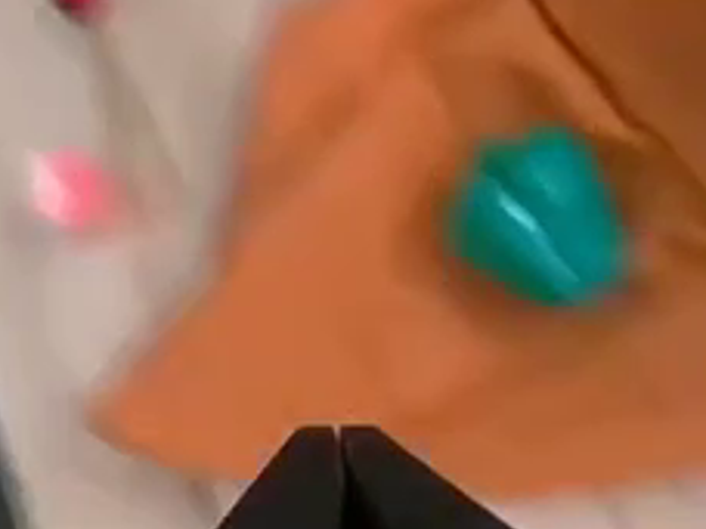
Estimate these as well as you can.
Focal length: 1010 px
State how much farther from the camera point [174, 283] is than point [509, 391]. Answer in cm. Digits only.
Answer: 7.6
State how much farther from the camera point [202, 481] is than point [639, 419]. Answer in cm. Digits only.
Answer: 7.4
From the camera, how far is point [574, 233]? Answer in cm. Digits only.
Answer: 29.8
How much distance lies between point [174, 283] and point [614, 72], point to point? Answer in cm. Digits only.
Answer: 18.1
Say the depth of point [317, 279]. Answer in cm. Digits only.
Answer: 33.3
